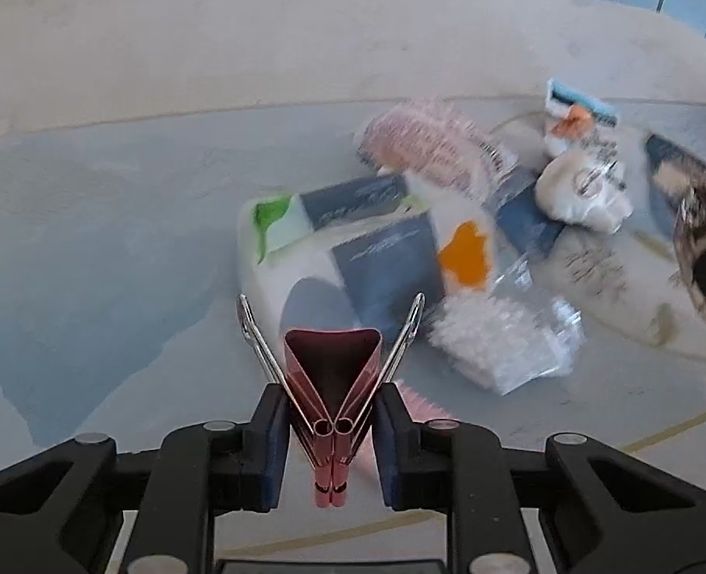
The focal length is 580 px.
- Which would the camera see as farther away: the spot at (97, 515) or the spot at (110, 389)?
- The spot at (110, 389).
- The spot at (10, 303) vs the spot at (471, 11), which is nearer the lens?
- The spot at (10, 303).
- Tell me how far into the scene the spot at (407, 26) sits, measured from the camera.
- 52.9 cm.
